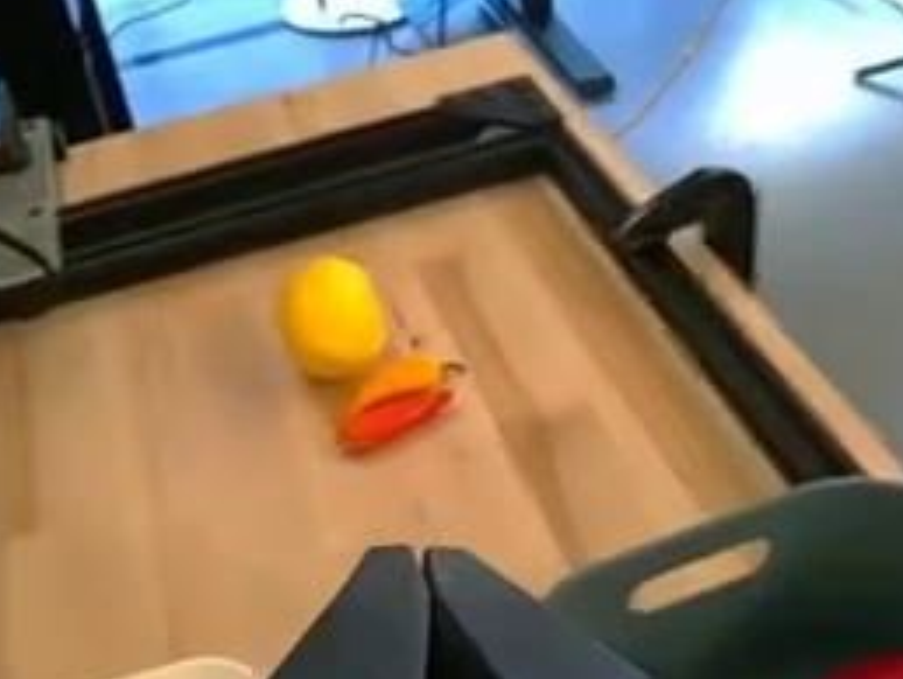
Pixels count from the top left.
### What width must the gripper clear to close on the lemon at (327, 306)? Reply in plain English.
To fit around the lemon at (327, 306), the fingers should spread 4.8 centimeters.

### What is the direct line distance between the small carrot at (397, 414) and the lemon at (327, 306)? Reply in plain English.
Straight-line distance, the small carrot at (397, 414) to the lemon at (327, 306): 6.2 centimeters.

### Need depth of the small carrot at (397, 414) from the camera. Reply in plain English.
Looking through the camera, the small carrot at (397, 414) is about 51.3 centimeters away.

